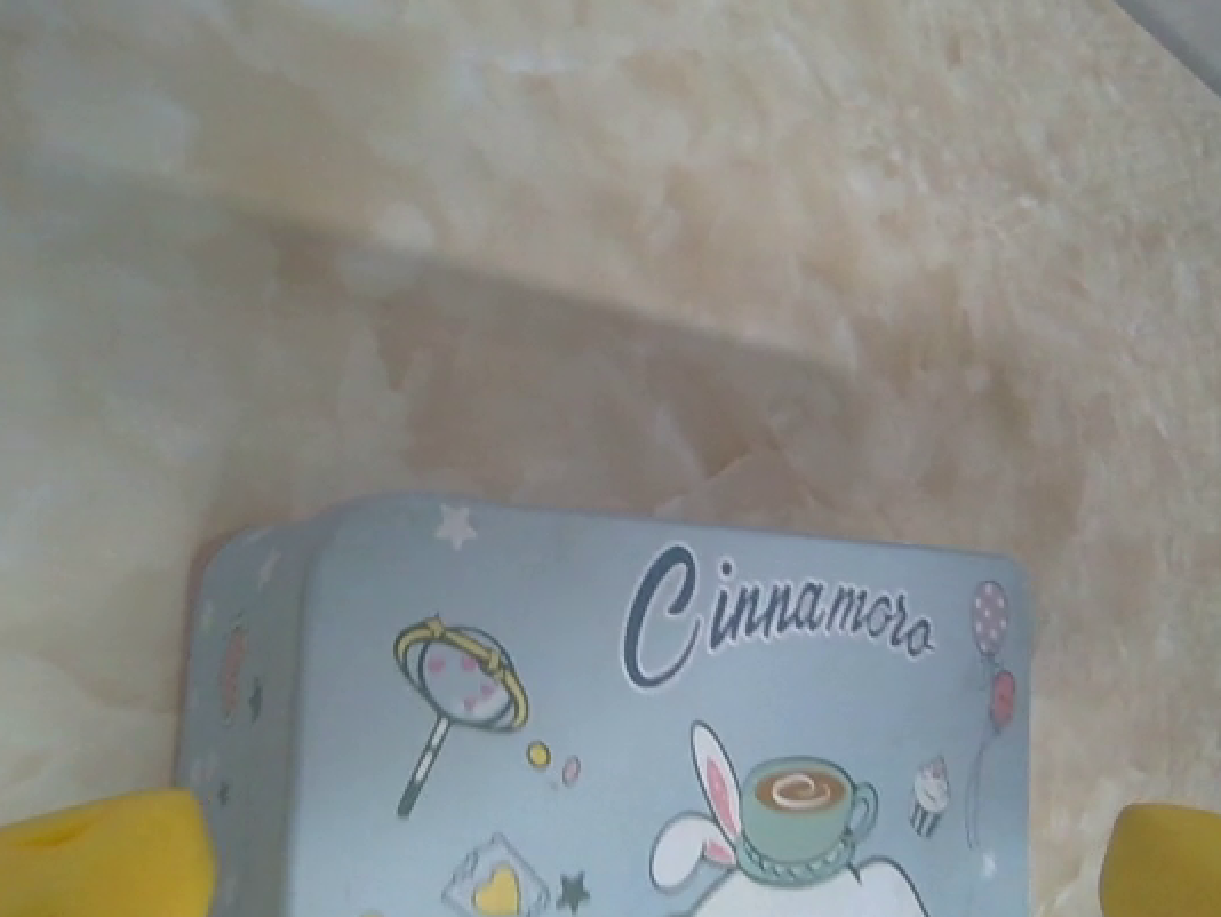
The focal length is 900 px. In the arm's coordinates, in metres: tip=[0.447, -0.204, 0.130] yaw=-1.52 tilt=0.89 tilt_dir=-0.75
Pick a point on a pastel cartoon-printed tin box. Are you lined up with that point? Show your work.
Pastel cartoon-printed tin box: pixel (565, 783)
Spot straight below the gripper: (473, 790)
Gap right in the image ≈ 0.015 m
Gap up in the image ≈ -0.001 m
Image right, in the arm's axes = (cos(yaw), sin(yaw)) = (cos(-1.52), sin(-1.52)) = (0.051, -0.999)
Image up, in the arm's axes = (-sin(yaw), cos(yaw)) = (0.999, 0.051)
Move = gap right · image right + gap up · image up = 0.015 · (0.051, -0.999) + (-0.001) · (0.999, 0.051) = (0.000, -0.015) m
Goal = tip + move = (0.447, -0.204) + (0.000, -0.015) = (0.447, -0.219) m
Length of the move = √(0.000² + (-0.015)²) = 0.015 m
Lined up (within 0.02 m)? 0.015 < 0.02, so yes
